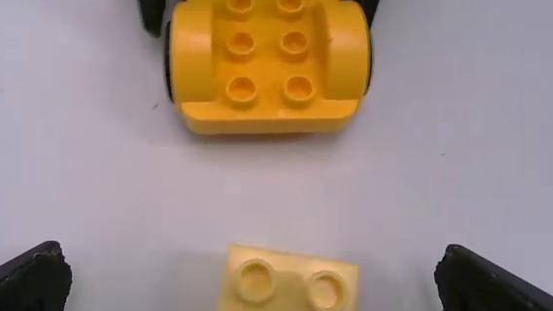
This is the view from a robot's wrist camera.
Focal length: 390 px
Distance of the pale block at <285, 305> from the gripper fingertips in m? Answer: 0.012 meters.
